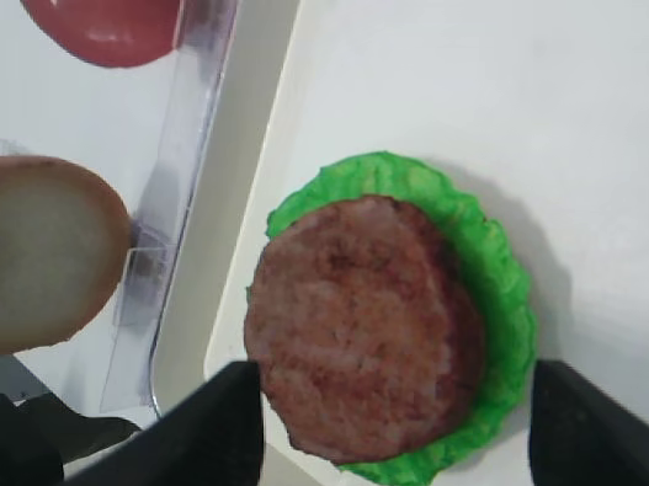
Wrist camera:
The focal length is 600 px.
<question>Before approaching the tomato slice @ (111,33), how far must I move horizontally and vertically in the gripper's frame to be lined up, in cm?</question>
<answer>left by 11.4cm / up by 6.9cm</answer>
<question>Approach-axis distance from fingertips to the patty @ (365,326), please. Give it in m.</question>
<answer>approximately 0.061m</answer>
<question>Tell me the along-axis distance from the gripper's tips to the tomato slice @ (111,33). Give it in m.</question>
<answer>approximately 0.160m</answer>
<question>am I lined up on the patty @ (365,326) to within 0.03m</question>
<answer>yes</answer>
